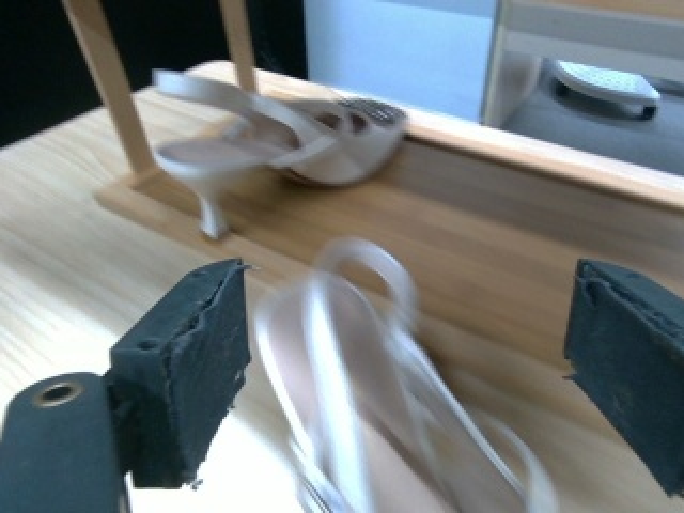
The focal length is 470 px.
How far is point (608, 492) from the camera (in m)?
0.205
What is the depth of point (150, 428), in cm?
6.6
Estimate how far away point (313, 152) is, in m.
0.312
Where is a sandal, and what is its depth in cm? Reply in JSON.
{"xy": [328, 142], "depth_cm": 31.6}
